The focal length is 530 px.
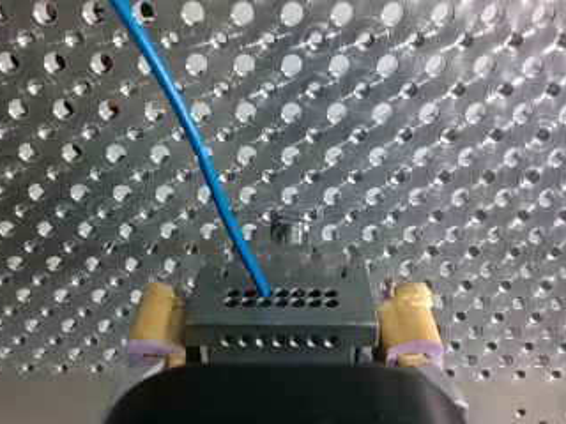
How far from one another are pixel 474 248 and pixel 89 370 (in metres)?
0.22

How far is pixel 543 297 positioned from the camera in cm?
27.7

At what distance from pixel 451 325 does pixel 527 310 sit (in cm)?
4.0

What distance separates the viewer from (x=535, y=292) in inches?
10.86

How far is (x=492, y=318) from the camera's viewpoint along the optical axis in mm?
284

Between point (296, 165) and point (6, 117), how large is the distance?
0.428 feet

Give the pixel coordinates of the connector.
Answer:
(278, 304)

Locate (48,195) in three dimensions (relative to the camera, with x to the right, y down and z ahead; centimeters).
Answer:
(-11.2, -0.8, 25.5)

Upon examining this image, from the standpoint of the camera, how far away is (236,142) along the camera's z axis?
0.792ft

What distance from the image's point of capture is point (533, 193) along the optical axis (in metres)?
0.25

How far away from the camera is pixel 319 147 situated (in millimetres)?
242

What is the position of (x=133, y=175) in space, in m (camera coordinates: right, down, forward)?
(-0.070, -0.017, 0.249)

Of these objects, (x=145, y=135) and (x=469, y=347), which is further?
(x=469, y=347)

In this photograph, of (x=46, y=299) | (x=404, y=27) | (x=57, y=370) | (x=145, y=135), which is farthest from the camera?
(x=57, y=370)

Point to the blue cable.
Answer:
(202, 152)

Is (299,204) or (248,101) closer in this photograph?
(248,101)

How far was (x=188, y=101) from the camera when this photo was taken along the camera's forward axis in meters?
0.23

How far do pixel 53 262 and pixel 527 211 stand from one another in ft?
0.77

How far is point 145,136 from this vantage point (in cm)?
24.0
